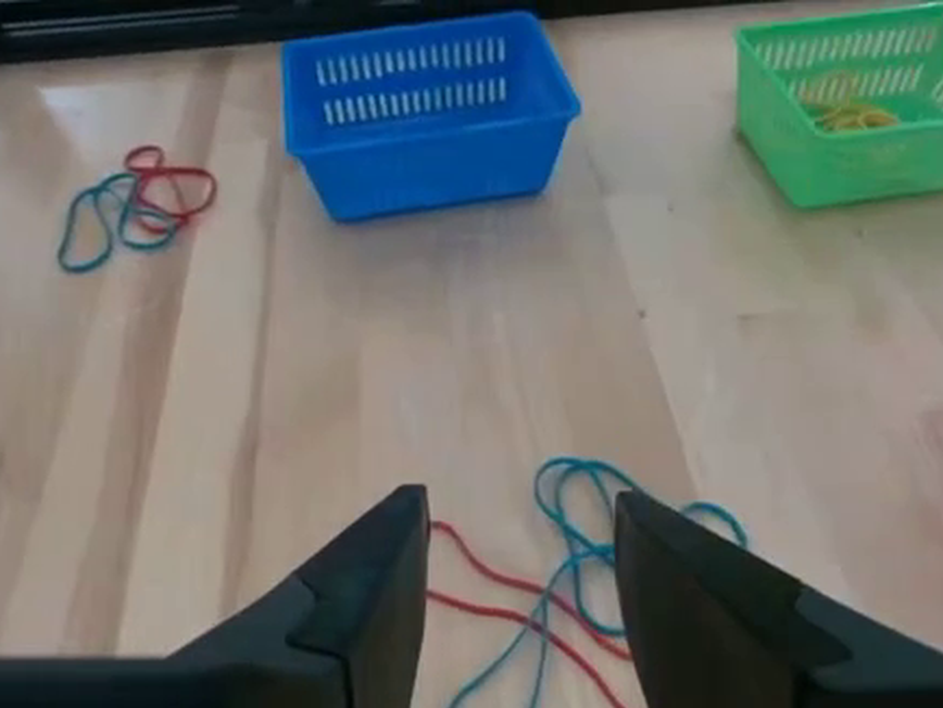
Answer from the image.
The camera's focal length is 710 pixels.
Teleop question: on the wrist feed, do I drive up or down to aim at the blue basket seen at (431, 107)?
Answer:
Up
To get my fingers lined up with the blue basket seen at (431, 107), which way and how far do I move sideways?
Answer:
Left: 31 millimeters
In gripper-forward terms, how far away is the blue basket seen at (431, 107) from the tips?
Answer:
392 millimeters
